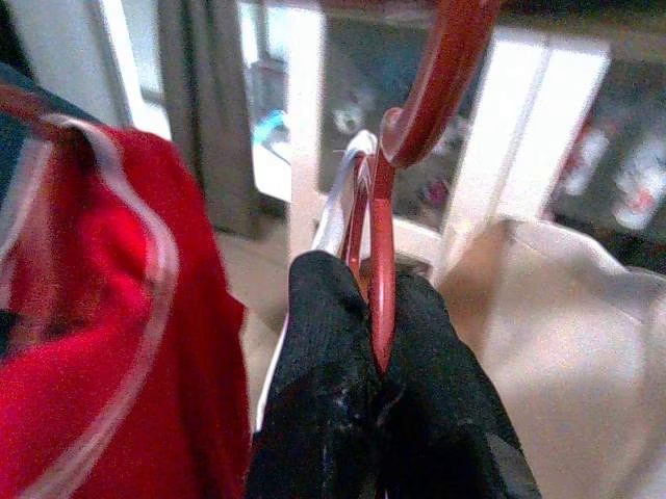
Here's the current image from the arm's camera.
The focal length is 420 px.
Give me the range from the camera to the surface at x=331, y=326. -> 2.6 in
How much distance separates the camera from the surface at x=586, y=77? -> 17.8 in
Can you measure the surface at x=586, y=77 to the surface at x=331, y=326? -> 20.2 in
